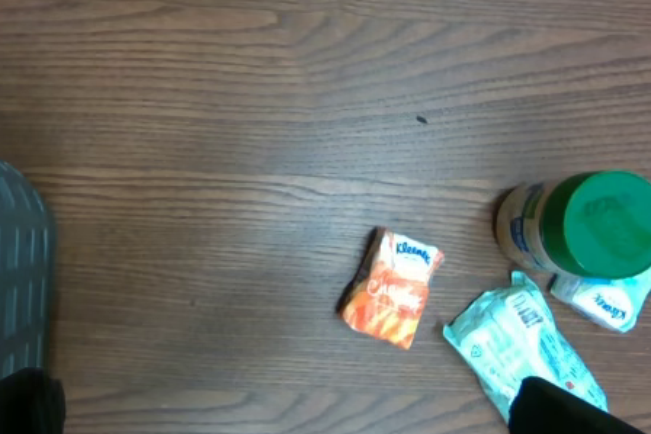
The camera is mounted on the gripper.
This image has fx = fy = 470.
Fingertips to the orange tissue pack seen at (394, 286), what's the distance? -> Roughly 24.3 centimetres.
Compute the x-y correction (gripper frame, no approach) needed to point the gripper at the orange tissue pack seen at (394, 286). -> Right by 7.7 centimetres, down by 10.6 centimetres.
